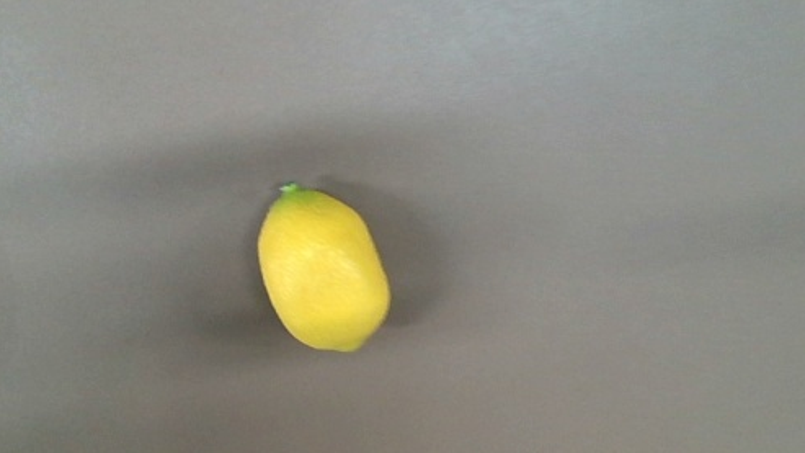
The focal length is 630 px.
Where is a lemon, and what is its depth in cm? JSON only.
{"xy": [325, 282], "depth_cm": 30.8}
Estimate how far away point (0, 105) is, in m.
0.345
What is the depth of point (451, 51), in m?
0.327
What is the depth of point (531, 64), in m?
0.326
